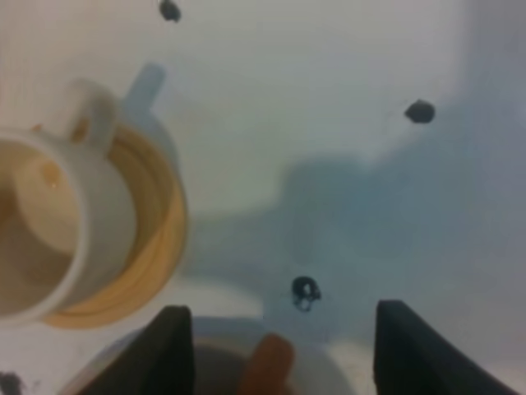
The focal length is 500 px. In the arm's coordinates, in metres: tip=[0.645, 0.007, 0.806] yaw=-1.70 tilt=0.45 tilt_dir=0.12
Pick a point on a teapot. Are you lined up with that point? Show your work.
Teapot: at (271, 364)
Spot straight below the gripper: (283, 293)
Offset right in the picture ≈ -0.003 m
Offset up in the picture ≈ -0.022 m
Picture right, in the arm's axes = (cos(yaw), sin(yaw)) = (cos(-1.70), sin(-1.70)) = (-0.129, -0.992)
Picture up, in the arm's axes = (-sin(yaw), cos(yaw)) = (0.992, -0.129)
Move = offset right × picture right + offset up × picture up = -0.003 × (-0.129, -0.992) + (-0.022) × (0.992, -0.129) = (-0.021, 0.006) m
Target = tip + move = (0.645, 0.007) + (-0.021, 0.006) = (0.624, 0.013) m
Length of the move = √((-0.021)² + 0.006²) = 0.022 m
Lined up (within 0.02 m)? 0.022 ≥ 0.02, so no
